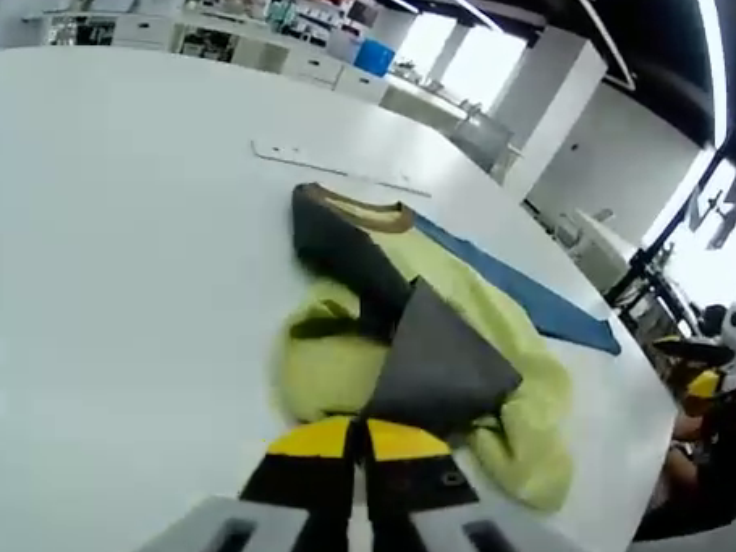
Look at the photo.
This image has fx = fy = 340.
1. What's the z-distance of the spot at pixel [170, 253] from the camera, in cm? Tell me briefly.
Roughly 22.4 cm.
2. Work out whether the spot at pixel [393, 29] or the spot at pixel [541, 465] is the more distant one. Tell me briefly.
Probably the spot at pixel [393, 29].
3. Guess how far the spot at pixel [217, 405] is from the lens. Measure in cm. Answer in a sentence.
It's roughly 16.4 cm from the lens.
